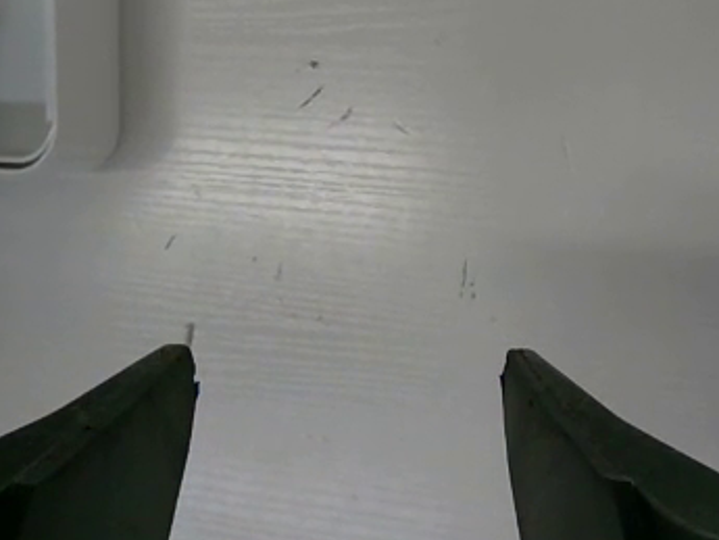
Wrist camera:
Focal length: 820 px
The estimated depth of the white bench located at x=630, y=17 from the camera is 26.5cm.
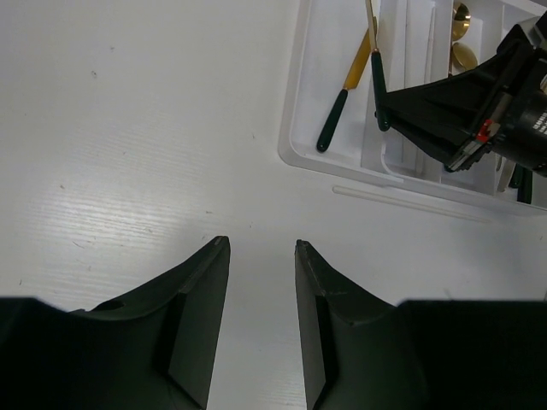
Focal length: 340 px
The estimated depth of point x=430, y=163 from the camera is 40.6cm.
